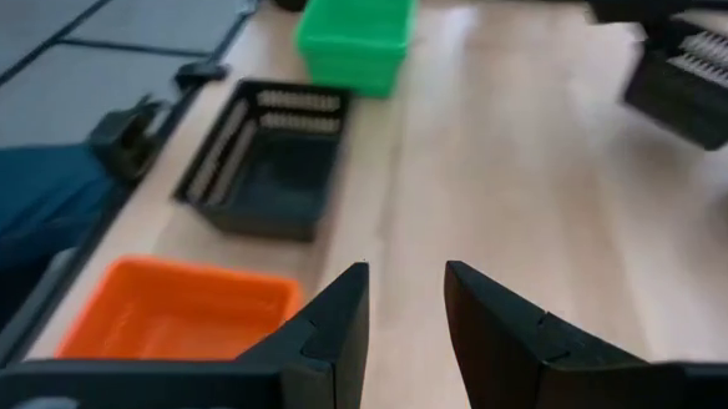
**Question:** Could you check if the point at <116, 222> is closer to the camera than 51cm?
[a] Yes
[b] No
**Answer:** [a]

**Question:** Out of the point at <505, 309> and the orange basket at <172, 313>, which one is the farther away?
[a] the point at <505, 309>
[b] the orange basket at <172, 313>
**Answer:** [b]

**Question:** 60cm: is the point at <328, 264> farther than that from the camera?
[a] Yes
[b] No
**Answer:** [b]

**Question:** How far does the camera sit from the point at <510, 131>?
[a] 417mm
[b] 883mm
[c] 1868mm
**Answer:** [a]

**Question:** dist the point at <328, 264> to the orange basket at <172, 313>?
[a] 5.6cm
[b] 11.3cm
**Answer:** [b]

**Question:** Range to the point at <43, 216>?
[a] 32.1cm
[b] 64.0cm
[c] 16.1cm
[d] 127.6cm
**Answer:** [b]

